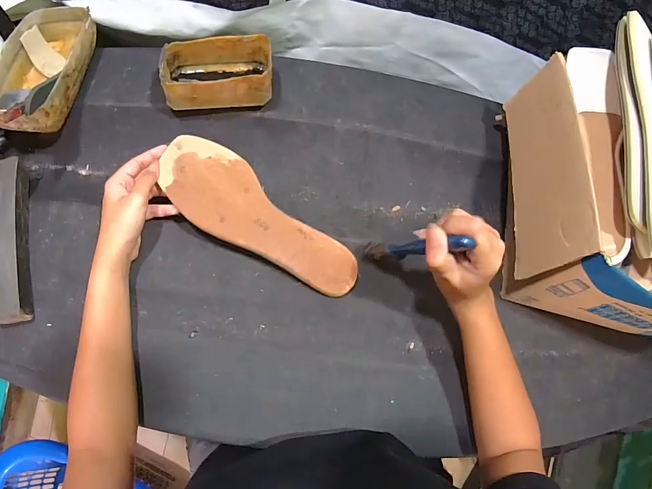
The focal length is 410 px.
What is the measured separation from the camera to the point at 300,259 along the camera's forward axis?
1.328 ft

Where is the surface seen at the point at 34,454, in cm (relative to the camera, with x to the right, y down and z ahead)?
(-50.4, 39.3, 52.2)

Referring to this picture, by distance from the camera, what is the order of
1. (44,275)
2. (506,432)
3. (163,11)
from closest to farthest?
1. (506,432)
2. (44,275)
3. (163,11)

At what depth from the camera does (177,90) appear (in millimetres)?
403

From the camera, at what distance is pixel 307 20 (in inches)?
25.50

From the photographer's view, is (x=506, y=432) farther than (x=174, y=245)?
No

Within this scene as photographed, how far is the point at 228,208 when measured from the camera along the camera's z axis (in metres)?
0.393

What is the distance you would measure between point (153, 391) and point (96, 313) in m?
0.100

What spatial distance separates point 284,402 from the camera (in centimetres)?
38.3

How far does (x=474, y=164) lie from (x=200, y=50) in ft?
1.248

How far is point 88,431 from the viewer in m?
0.290

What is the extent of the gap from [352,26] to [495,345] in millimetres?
586

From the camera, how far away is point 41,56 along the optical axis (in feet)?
1.369

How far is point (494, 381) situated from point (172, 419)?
317mm

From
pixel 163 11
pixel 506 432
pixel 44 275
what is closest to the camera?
pixel 506 432

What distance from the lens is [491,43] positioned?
2.157ft

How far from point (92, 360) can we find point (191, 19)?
0.558 m

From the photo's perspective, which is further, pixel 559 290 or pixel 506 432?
pixel 559 290

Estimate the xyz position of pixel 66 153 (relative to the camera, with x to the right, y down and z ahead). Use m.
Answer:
(-0.337, -0.122, 0.448)

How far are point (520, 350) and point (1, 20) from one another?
0.782 m

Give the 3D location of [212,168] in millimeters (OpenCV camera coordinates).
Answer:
(-115, -78, 400)

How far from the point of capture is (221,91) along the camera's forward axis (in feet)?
1.349

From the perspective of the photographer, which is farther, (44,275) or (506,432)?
(44,275)
